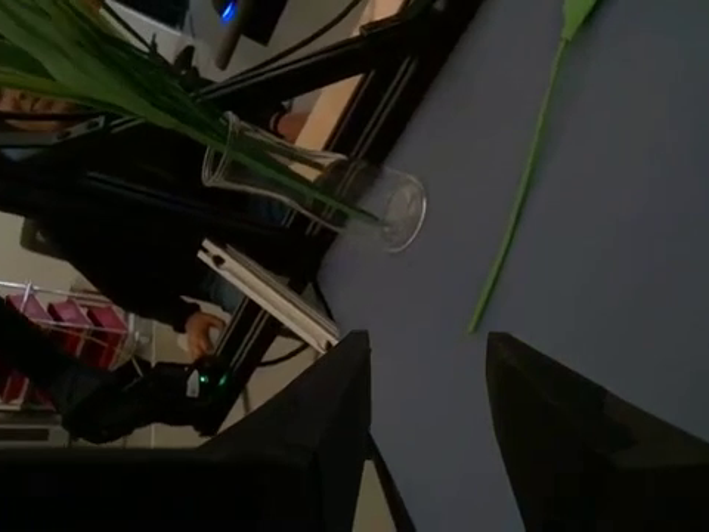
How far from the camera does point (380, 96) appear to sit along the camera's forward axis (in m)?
0.395

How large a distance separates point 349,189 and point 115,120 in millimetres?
159

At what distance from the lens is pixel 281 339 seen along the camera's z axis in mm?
496

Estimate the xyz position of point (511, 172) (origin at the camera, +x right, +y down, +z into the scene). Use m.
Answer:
(0.093, -0.056, 0.279)

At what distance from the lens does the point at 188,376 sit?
56.0 cm

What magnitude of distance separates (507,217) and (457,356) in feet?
0.287

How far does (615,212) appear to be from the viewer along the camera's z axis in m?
0.219

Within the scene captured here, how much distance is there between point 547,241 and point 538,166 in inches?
1.79

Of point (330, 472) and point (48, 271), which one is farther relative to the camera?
point (48, 271)

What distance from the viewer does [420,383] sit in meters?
0.306

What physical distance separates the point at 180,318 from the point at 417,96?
988mm

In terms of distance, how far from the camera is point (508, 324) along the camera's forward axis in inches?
10.13

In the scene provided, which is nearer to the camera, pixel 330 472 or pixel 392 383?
pixel 330 472

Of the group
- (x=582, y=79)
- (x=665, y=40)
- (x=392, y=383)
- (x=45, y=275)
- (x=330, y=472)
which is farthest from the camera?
(x=45, y=275)

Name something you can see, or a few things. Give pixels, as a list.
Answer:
- clear glass vase (355, 194)

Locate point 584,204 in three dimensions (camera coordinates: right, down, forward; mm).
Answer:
(115, -31, 234)

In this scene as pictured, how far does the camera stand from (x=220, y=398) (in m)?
0.556

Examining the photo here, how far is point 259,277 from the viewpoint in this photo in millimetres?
402
